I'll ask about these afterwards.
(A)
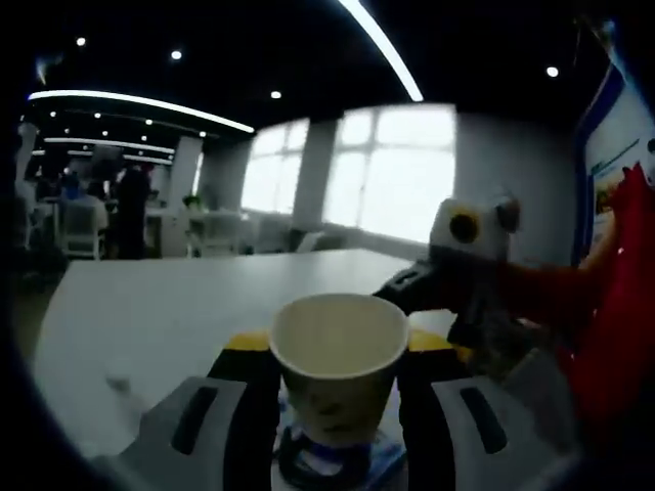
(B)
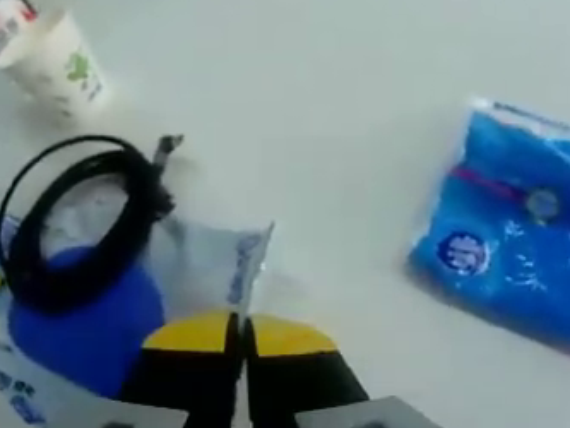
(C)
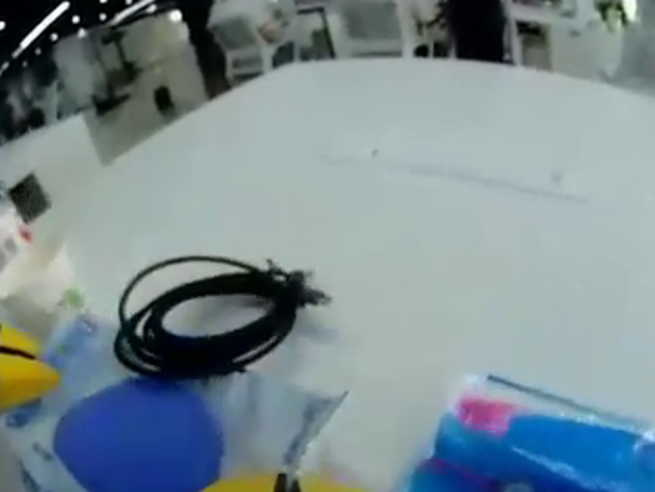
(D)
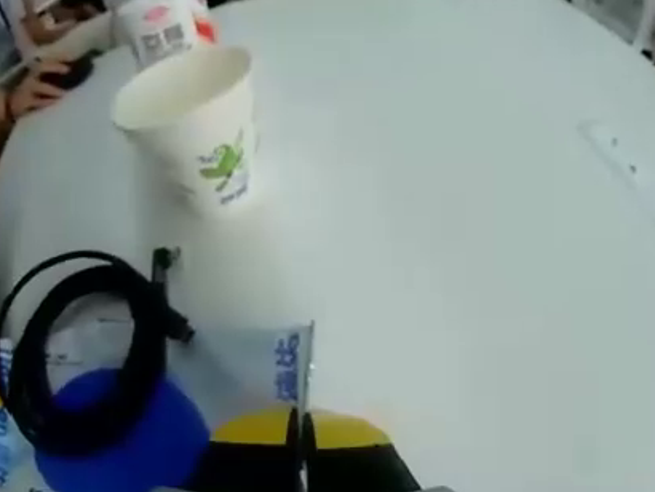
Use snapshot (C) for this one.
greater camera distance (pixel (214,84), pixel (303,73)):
pixel (214,84)
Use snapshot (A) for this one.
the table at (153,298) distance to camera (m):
0.47
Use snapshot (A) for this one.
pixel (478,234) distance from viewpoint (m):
0.15
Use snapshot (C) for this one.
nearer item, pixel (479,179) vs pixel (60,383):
pixel (60,383)
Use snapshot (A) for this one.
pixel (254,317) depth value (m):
0.56
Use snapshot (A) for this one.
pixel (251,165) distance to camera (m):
4.27
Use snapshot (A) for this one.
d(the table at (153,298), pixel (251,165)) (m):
4.39
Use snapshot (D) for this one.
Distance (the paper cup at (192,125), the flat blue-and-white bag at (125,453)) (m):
0.15
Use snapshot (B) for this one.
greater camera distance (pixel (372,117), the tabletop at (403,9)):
tabletop at (403,9)
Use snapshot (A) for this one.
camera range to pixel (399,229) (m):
2.55
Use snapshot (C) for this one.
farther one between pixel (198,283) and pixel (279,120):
pixel (279,120)
